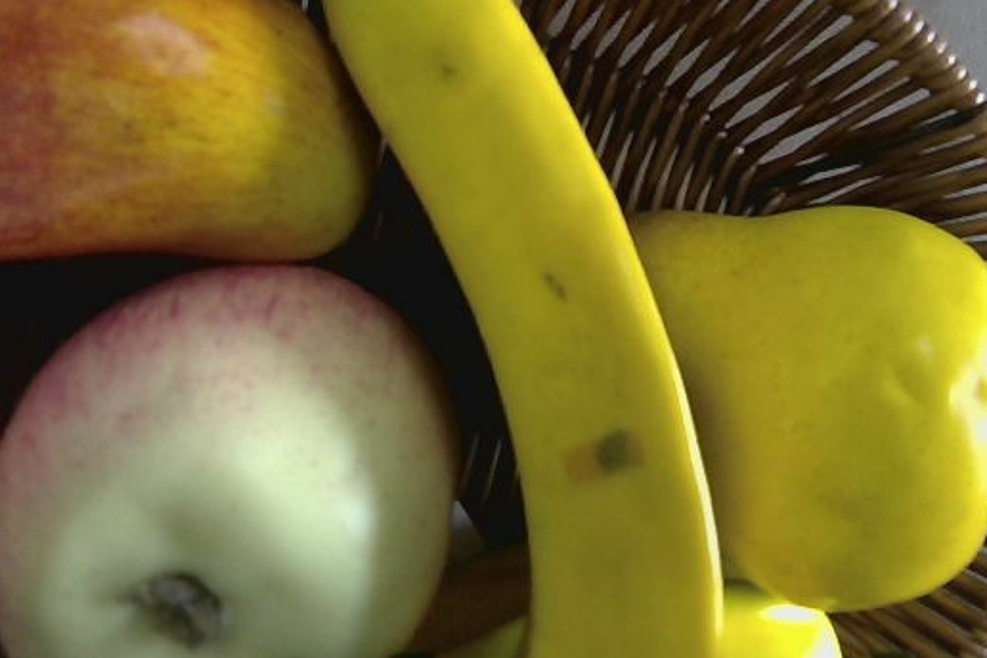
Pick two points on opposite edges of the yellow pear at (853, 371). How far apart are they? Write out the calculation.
Real span: about 7.1 cm
Edge pixels: (809, 212), (917, 596)
Span in the image = sqrt((917 - 809)^2 + (596 - 212)^2) = 399 px
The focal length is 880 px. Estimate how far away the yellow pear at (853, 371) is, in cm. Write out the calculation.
Distance from the camera = focal length * real span / span in the image = 880 * 7.1 / 399 = 15.7 cm
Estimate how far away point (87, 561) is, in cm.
12.6
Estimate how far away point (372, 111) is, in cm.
14.6
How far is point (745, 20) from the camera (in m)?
0.18
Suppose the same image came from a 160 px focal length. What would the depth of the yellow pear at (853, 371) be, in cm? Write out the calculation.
Distance from the camera = focal length * real span / span in the image = 160 * 7.1 / 399 = 2.8 cm
